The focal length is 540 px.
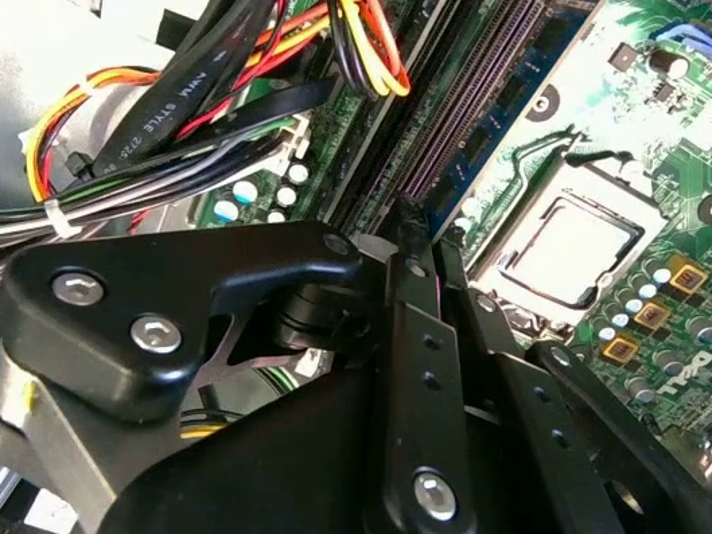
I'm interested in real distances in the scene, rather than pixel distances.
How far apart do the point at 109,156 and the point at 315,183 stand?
0.065 m

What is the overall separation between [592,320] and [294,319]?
13.7 centimetres

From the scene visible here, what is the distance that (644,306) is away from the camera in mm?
189

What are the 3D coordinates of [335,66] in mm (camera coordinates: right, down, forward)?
(-5, -51, 137)

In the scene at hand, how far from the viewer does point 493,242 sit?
0.182 meters

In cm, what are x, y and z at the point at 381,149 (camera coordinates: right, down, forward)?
(0.8, -3.6, 16.4)

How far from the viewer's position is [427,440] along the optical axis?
0.231 feet

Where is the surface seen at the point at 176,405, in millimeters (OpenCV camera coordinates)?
(-24, 19, 72)

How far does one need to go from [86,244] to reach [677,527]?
101mm

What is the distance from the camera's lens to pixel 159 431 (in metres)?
0.070

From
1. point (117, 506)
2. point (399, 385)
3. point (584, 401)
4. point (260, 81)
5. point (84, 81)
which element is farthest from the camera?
point (84, 81)

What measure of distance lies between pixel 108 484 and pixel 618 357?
0.624ft

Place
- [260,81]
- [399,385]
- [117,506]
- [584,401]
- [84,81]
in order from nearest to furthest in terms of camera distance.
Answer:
[117,506], [399,385], [584,401], [260,81], [84,81]

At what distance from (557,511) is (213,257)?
6.5 cm

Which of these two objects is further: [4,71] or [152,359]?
[4,71]

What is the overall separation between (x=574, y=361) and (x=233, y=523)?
0.289 ft

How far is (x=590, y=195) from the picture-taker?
0.171m

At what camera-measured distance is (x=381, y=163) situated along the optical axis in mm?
166

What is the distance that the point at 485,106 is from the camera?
0.519 feet

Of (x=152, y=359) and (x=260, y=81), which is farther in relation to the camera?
(x=260, y=81)

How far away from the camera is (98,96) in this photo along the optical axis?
0.181m

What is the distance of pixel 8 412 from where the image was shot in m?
0.076

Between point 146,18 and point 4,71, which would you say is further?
point 4,71
